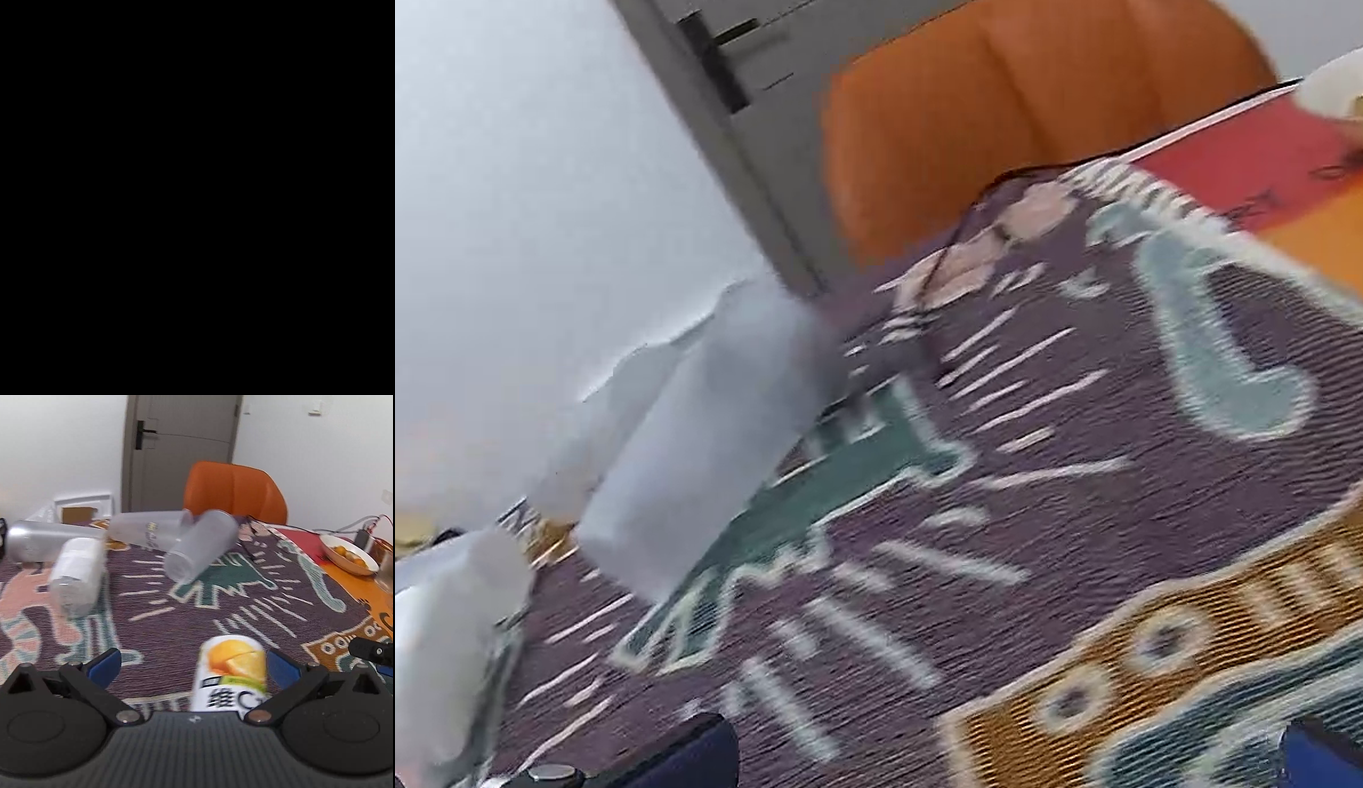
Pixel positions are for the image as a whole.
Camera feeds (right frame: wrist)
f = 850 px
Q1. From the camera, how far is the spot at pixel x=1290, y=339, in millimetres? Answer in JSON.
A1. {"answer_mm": 258}

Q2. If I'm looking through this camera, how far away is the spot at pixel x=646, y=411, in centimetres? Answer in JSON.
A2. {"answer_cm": 42.2}

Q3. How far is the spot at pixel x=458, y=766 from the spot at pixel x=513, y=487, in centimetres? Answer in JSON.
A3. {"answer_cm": 166.1}

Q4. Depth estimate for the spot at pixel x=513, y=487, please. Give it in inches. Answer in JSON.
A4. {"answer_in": 73.8}

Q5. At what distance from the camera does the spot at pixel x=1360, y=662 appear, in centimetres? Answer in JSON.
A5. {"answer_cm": 16.1}

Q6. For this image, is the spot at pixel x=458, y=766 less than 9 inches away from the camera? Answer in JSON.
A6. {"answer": false}

